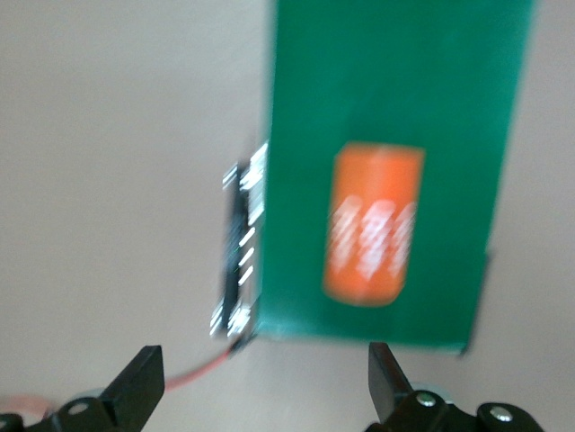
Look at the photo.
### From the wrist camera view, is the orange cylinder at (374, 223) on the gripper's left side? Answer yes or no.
no

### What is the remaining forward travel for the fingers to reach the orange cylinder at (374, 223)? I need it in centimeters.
around 5.4 cm

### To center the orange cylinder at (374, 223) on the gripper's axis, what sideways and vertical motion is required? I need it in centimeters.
right by 6.1 cm, then up by 5.6 cm

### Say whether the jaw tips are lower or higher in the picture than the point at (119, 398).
higher

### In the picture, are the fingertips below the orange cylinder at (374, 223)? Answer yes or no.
yes

